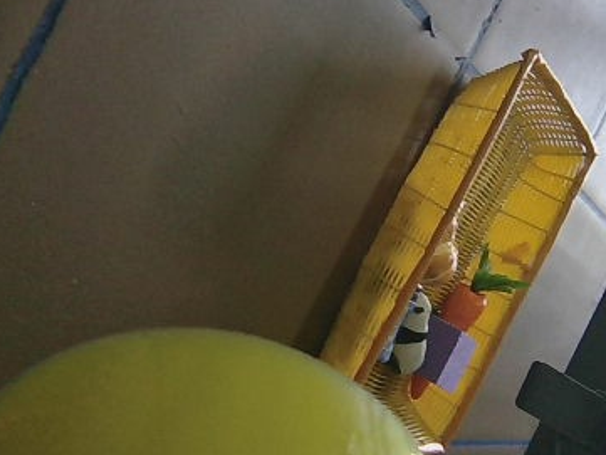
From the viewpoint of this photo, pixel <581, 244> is 1197 millimetres away.
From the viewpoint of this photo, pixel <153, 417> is 119 millimetres away.
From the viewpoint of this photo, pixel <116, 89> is 458 millimetres away.
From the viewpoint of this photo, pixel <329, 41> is 574 millimetres away.
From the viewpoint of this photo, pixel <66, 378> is 130 millimetres away.
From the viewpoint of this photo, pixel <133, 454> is 112 millimetres away.
